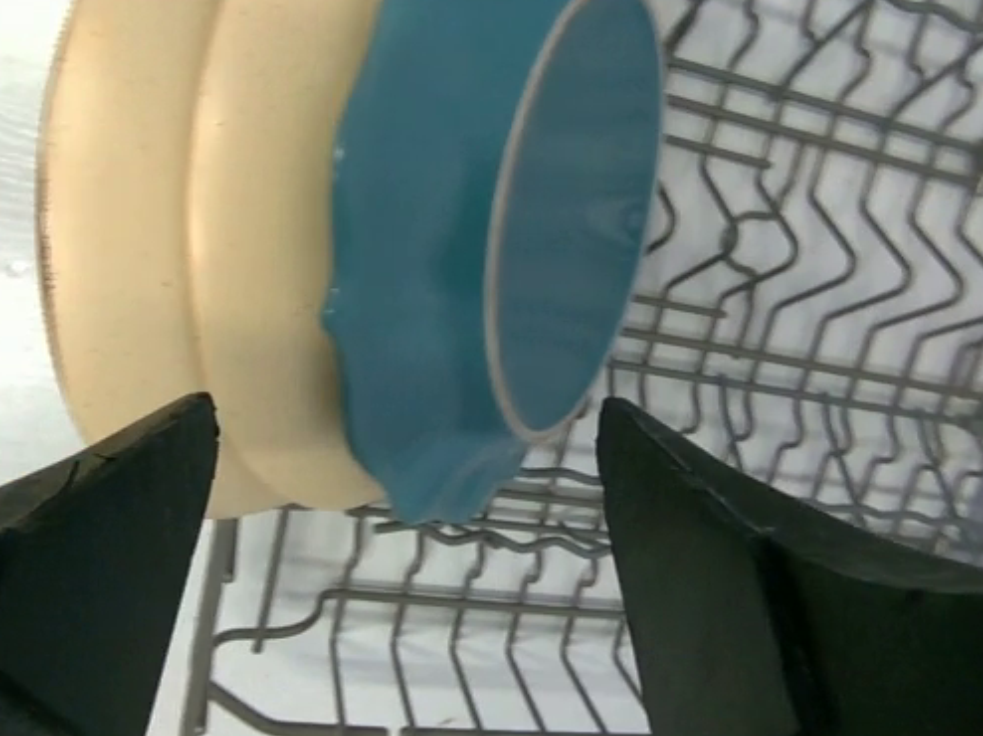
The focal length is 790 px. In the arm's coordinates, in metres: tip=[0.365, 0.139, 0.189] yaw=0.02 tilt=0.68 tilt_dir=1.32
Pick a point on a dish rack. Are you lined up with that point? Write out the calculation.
Dish rack: at (838, 325)
Going straight down, the gripper lands at: (380, 365)
Error right in the picture ≈ 0.243 m
Error up in the picture ≈ -0.038 m (measured in the arm's xy plane; from this camera angle, the point appears above the landing spot)
Picture right, in the arm's axes = (cos(yaw), sin(yaw)) = (cos(0.02), sin(0.02)) = (1.000, 0.020)
Picture up, in the arm's axes = (-sin(yaw), cos(yaw)) = (-0.020, 1.000)
Move = error right × picture right + error up × picture up = 0.243 × (1.000, 0.020) + (-0.038) × (-0.020, 1.000) = (0.244, -0.033) m
Goal = tip + move = (0.365, 0.139) + (0.244, -0.033) = (0.609, 0.106) m
Distance to move = √(0.244² + (-0.033)²) = 0.246 m
Lined up (within 0.02 m)? 0.246 ≥ 0.02, so no
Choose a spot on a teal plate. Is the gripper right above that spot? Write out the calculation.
Teal plate: at (492, 189)
Going straight down, the gripper lands at: (380, 365)
Error right in the picture ≈ 0.027 m
Error up in the picture ≈ 0.039 m
Picture right, in the arm's axes = (cos(yaw), sin(yaw)) = (cos(0.02), sin(0.02)) = (1.000, 0.020)
Picture up, in the arm's axes = (-sin(yaw), cos(yaw)) = (-0.020, 1.000)
Move = error right × picture right + error up × picture up = 0.027 × (1.000, 0.020) + 0.039 × (-0.020, 1.000) = (0.026, 0.040) m
Goal = tip + move = (0.365, 0.139) + (0.026, 0.040) = (0.391, 0.179) m
Distance to move = √(0.026² + 0.040²) = 0.048 m
Lined up (within 0.02 m)? 0.048 ≥ 0.02, so no
